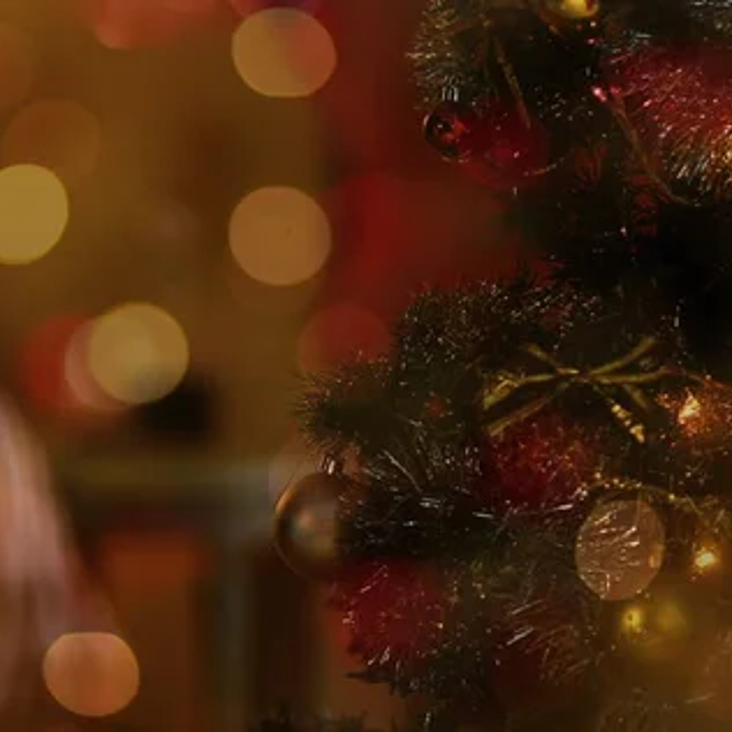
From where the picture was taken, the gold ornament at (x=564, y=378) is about 134.4 cm away.
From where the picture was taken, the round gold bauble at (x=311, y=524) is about 137.7 cm away.
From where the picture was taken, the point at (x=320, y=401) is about 136.8 cm away.
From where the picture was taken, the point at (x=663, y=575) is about 131.9 cm away.
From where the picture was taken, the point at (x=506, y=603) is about 133.0 cm away.
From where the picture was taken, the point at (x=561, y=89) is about 134.0 cm away.
